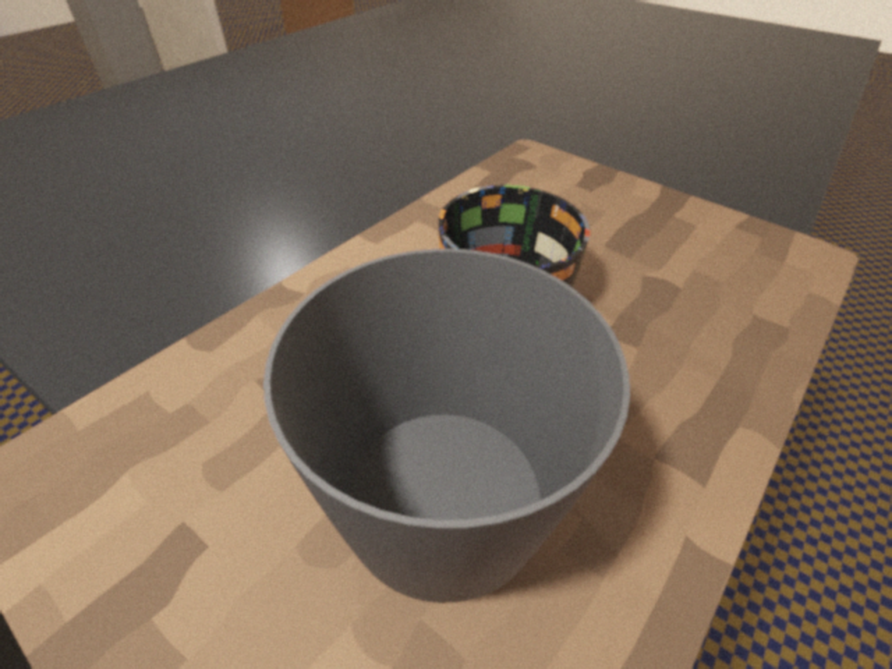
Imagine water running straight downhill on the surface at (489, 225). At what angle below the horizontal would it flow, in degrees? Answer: 84
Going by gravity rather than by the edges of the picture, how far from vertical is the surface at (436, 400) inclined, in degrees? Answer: 8
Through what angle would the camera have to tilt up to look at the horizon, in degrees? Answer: 45
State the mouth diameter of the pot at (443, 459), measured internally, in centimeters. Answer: 15.3
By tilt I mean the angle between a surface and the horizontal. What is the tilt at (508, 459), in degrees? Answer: 0
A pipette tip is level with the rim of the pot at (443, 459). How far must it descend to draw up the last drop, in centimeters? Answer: 13.0
